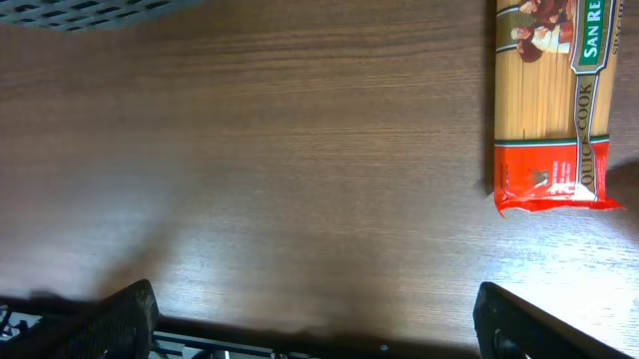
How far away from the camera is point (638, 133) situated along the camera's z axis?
0.267 metres

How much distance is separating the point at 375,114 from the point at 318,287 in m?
0.206

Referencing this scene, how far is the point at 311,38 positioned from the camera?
1.054 feet

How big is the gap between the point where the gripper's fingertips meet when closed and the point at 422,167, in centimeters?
25.0

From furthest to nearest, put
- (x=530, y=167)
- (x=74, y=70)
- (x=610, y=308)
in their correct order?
(x=74, y=70)
(x=610, y=308)
(x=530, y=167)

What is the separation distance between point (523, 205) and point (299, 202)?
0.701 ft

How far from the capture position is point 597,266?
0.968ft

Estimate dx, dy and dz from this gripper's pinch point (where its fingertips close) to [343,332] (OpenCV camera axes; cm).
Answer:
(3.2, 14.5, 28.3)

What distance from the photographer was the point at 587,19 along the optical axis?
23.5cm

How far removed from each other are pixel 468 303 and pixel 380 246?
10.6cm

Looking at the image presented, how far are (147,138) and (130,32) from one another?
0.123 metres

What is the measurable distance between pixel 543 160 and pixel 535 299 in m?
0.149

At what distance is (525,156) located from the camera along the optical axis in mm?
263

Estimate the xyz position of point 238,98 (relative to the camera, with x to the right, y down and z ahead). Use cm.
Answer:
(-8.6, -8.8, 35.4)

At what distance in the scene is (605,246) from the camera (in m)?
0.290

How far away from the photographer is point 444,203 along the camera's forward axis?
31.9cm

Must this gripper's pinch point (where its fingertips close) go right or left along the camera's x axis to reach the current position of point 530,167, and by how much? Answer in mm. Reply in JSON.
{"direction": "right", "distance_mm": 175}

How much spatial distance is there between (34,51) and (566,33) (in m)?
0.580

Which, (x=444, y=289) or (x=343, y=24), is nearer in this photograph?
(x=343, y=24)

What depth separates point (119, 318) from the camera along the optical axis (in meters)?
0.077

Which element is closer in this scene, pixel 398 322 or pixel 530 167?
pixel 530 167

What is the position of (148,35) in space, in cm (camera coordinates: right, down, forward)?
(-19.3, -16.4, 36.8)

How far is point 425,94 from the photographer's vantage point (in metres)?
0.304

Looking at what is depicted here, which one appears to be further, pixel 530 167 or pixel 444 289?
pixel 444 289

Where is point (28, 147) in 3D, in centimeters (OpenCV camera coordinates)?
(-40.5, -4.5, 45.1)

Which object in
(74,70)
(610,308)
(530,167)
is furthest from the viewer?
(74,70)

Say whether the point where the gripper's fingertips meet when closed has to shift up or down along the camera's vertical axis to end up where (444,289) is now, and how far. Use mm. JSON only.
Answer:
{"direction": "down", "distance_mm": 81}
